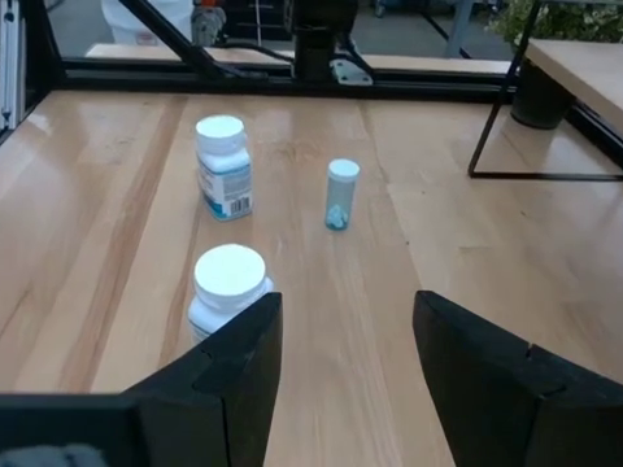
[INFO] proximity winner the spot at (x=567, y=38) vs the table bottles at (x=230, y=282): The table bottles at (x=230, y=282).
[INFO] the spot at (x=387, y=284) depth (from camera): 34.3 cm.
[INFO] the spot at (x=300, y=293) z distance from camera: 32.9 cm.
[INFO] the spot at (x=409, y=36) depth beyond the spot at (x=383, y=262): 295.1 cm.
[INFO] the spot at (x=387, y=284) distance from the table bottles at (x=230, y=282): 15.7 cm.
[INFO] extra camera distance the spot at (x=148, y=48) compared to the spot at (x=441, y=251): 28.5 cm.
